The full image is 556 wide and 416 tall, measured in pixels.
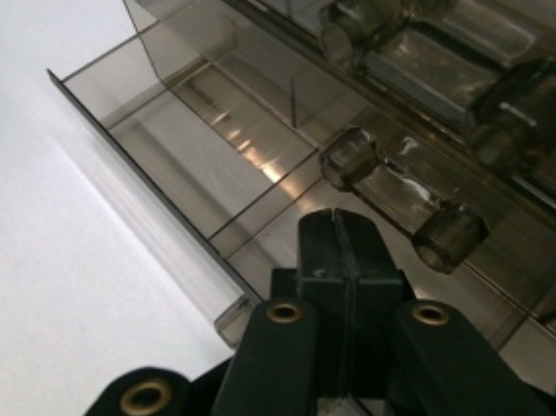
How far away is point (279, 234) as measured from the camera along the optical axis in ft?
0.460

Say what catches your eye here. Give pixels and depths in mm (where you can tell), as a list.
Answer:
- bottom drawer (171, 142): 163 mm
- clear round handle (403, 201)

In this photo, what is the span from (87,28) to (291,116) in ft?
0.471

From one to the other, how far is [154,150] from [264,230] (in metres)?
0.055

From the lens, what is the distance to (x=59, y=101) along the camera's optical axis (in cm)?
18.0

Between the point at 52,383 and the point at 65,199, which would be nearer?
the point at 52,383

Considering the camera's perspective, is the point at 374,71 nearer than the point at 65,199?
Yes

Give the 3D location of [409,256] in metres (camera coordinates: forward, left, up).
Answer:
(0.130, -0.041, -0.015)

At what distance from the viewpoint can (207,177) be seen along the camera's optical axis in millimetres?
154

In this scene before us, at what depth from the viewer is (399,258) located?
0.425ft

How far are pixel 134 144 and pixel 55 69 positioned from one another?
61 millimetres

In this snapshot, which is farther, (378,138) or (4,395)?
(4,395)

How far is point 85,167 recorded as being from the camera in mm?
162

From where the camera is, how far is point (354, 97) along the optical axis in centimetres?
8.3

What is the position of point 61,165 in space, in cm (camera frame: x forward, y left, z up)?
(16.4, 8.2, 1.6)

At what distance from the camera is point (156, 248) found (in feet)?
0.470

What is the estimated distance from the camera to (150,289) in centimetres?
13.6
